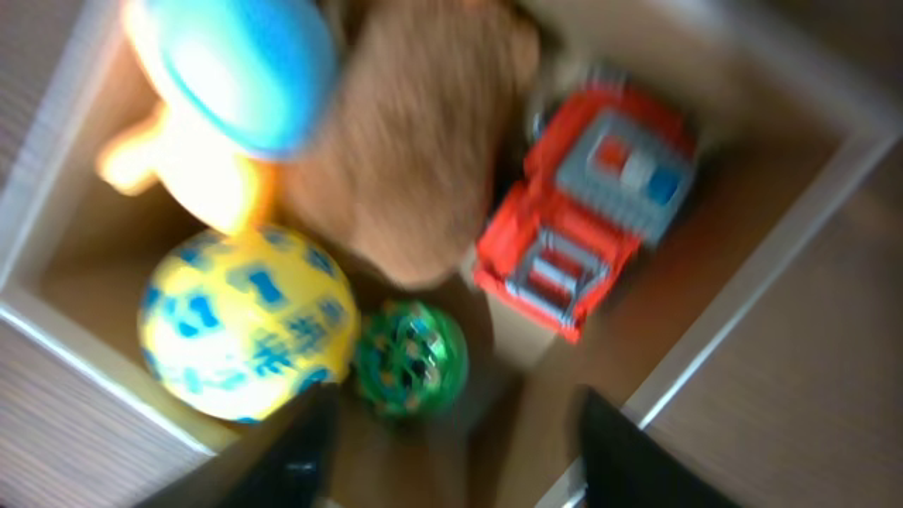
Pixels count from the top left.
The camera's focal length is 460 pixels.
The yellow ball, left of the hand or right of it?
left
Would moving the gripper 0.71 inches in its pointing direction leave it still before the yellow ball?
yes
